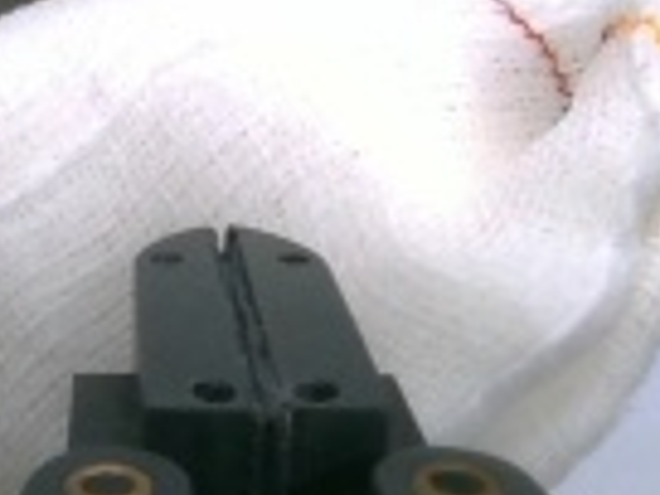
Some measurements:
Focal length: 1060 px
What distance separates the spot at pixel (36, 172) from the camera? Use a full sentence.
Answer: The depth of the spot at pixel (36, 172) is 9.5 centimetres.
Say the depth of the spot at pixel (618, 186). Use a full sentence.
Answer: The depth at the spot at pixel (618, 186) is 11.8 centimetres.
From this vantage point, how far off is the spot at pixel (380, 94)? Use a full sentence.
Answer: The depth of the spot at pixel (380, 94) is 11.3 centimetres.
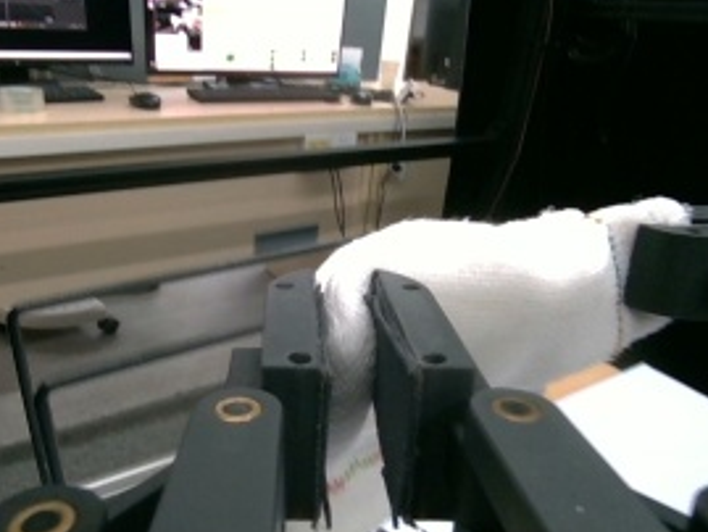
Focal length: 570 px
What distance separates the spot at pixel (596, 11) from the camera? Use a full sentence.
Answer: The depth of the spot at pixel (596, 11) is 141.9 centimetres.
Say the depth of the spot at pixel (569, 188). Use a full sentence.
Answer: The depth at the spot at pixel (569, 188) is 164.9 centimetres.
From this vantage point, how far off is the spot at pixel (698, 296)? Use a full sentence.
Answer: The depth of the spot at pixel (698, 296) is 15.5 centimetres.
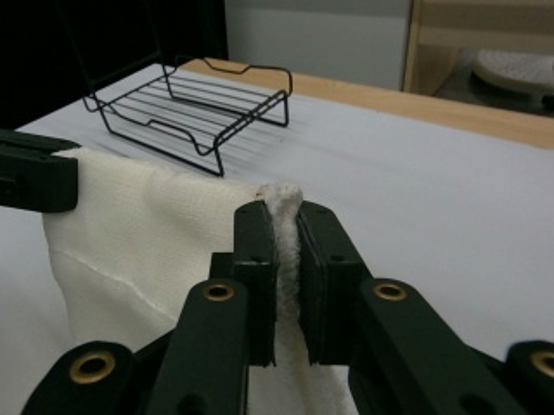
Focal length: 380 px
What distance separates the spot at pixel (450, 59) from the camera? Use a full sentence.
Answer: The depth of the spot at pixel (450, 59) is 177.4 centimetres.
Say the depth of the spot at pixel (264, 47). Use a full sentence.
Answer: The depth at the spot at pixel (264, 47) is 171.5 centimetres.
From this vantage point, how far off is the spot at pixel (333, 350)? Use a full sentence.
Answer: The depth of the spot at pixel (333, 350) is 8.0 centimetres.
